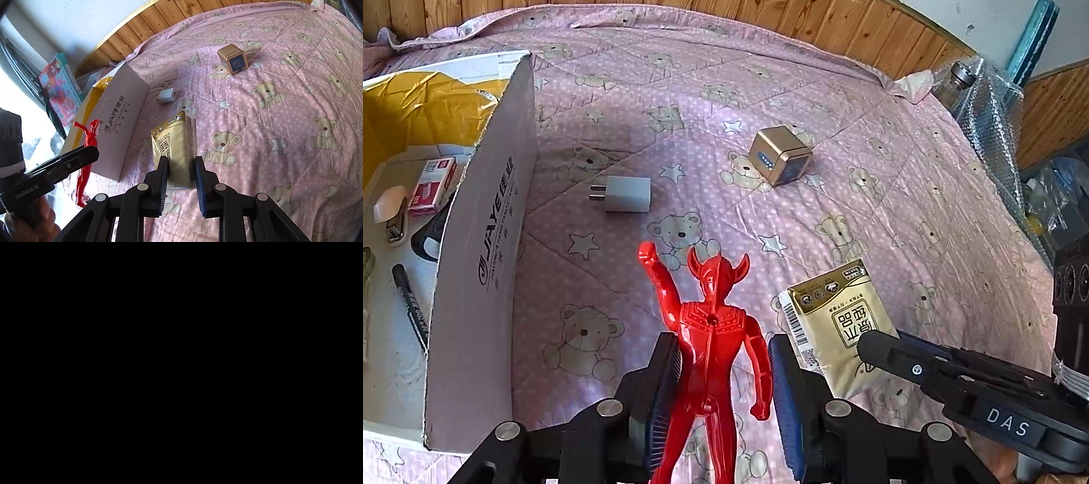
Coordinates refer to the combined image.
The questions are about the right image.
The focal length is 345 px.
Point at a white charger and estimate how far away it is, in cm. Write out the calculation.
Position in the image: (625, 193)
Edge pixels: (618, 213), (621, 175)
Span in the image = √((621 − 618)² + (213 − 175)²) = 38 px
Physical span ≈ 3.5 cm
Depth = focal length × physical span / span in the image = 345 × 3.5 / 38 = 31.8 cm
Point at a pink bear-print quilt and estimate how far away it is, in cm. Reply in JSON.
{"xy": [622, 87], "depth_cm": 40.8}
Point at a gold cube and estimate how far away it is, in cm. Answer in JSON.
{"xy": [780, 155], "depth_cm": 35.5}
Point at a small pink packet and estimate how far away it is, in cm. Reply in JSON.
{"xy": [431, 184], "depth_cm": 24.6}
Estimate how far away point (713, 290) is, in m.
0.123
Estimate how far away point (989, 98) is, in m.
0.670
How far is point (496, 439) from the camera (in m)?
0.060
